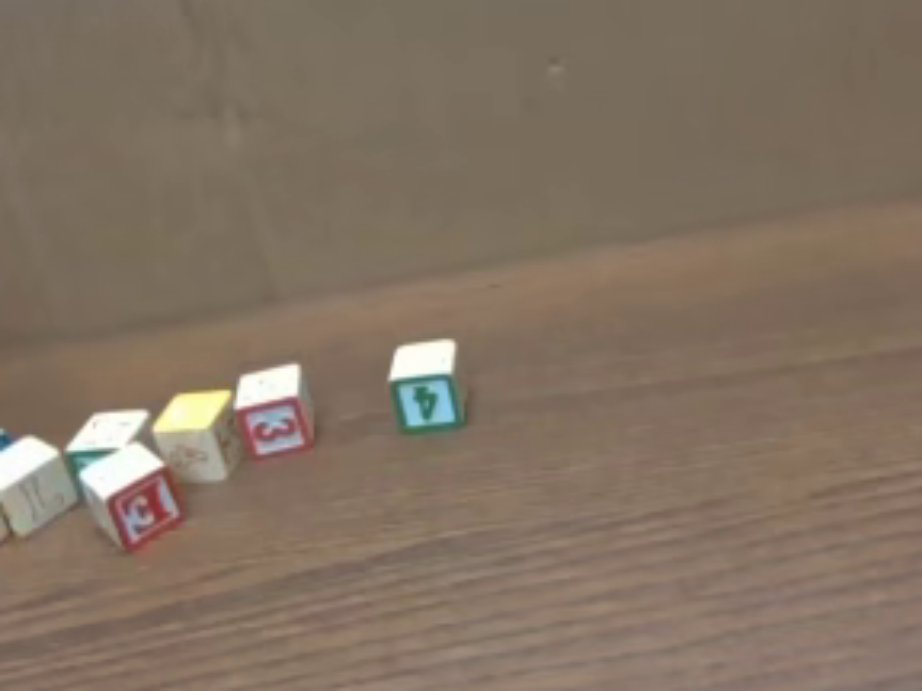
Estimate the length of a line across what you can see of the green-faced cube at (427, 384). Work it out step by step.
Physical size ~ 4.0 cm
Edges: (427, 343), (427, 430)
Size in pixels = 430 - 343 = 87 px
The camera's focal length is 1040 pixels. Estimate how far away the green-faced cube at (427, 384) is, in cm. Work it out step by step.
Depth = focal length * physical size / size in pixels = 1040 * 4.0 / 87 = 47.8 cm
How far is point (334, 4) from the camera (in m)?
0.57
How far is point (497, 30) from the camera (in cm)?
57.8
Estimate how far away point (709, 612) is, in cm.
34.7
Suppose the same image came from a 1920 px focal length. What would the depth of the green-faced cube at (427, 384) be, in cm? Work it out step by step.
Depth = focal length * physical size / size in pixels = 1920 * 4.0 / 87 = 88.3 cm
